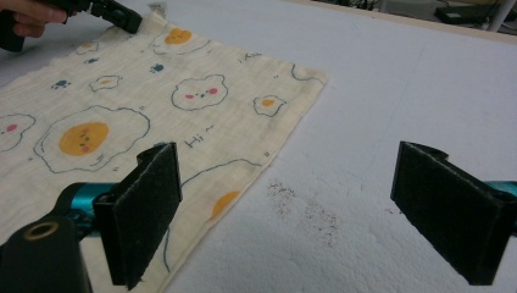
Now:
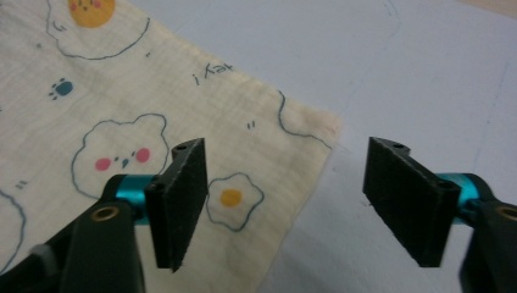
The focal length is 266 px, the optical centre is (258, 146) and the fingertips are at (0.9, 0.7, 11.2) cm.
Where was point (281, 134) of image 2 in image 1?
[294, 80]
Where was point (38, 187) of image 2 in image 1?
[153, 107]
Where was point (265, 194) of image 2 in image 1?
[286, 102]
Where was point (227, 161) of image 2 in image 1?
[263, 91]
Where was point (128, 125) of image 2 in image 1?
[201, 80]
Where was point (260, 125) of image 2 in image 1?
[281, 76]
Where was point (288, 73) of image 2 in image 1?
[295, 54]
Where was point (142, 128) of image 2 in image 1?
[210, 81]
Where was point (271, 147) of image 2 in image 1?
[288, 84]
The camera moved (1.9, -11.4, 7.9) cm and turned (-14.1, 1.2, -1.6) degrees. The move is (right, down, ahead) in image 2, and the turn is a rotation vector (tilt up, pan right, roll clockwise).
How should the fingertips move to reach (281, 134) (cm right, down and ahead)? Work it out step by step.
In image 1: (294, 80)
Lens distortion: small
Without the rotation = (294, 80) rotated by (14.1, -1.2, 1.6) degrees = (295, 6)
Parallax in y = 6 - 134 = -128 px
Pixels from centre = 6 - 146 = -140 px
Depth = (focal length · move down - pixels from centre · move ahead) / parallax = (266 · (-11.4) - (-140) · 7.9) / (-128) = (-3032.4 - (-1106)) / (-128) = -1926.4 / (-128) = 15.1 cm
Right of the camera = (x - centre x) · depth / focal length = (281 - 258) · 15.1 / 266 = 1.3 cm
Down from the camera = (y - centre y) · depth / focal length = (134 - 146) · 15.1 / 266 = -0.7 cm
Offset = (right, down, depth) - fingertips = (1.3, -0.7, 15.1) - (0.9, 0.7, 11.2) = (0.4, -1.4, 3.9) cm
If I closed now, would that point be between the fingertips? no
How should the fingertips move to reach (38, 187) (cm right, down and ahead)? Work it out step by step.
In image 1: (153, 107)
Lens distortion: small
Without the rotation = (153, 107) rotated by (14.1, -1.2, 1.6) degrees = (141, 32)
Parallax in y = 32 - 187 = -155 px
Pixels from centre = 32 - 146 = -114 px
Depth = (focal length · move down - pixels from centre · move ahead) / parallax = (266 · (-11.4) - (-114) · 7.9) / (-155) = (-3032.4 - (-900.6)) / (-155) = -2131.8 / (-155) = 13.8 cm
Right of the camera ≈ -11.6 cm
Down from the camera ≈ 2.1 cm
Offset = (right, down, depth) - fingertips = (-11.6, 2.1, 13.8) - (0.9, 0.7, 11.2) = (-12.5, 1.4, 2.6) cm
If I closed now, would that point be between the fingertips? no
